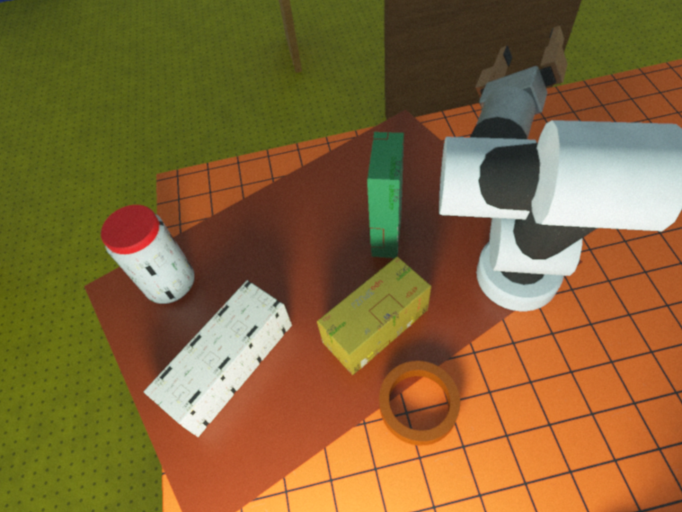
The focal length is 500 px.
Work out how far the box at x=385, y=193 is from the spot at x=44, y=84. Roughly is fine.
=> 93 inches
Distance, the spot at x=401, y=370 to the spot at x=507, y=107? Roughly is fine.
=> 14 inches
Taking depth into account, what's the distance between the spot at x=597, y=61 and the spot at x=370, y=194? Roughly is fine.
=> 77 inches
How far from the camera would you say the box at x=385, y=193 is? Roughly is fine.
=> 25 inches
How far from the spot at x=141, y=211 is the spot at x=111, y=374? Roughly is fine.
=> 42 inches
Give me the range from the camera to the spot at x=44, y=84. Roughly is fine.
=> 92 inches
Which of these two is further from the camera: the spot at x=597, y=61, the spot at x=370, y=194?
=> The spot at x=597, y=61
